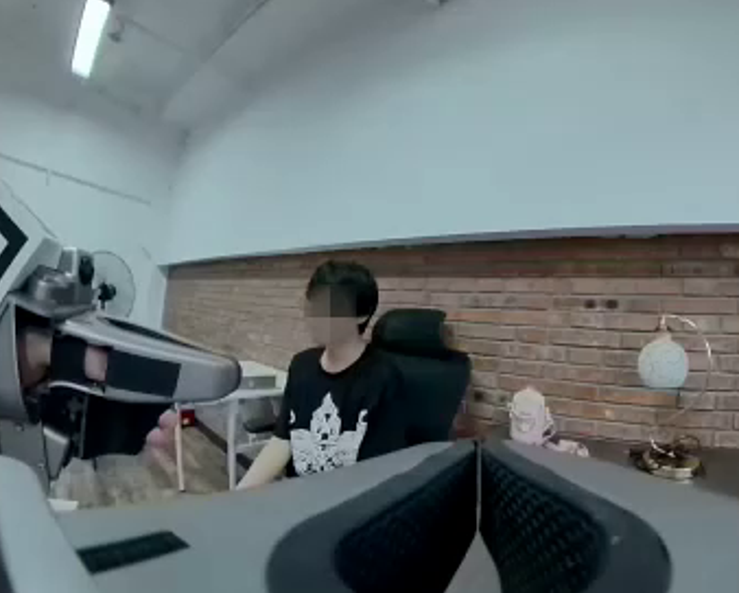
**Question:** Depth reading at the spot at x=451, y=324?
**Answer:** 1.23 metres.

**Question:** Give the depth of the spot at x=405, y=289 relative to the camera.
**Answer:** 1.40 metres.

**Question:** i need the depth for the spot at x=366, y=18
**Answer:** 1.75 metres.

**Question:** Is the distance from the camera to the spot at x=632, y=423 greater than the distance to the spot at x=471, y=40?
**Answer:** No.

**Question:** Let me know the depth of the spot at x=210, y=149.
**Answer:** 3.01 metres.

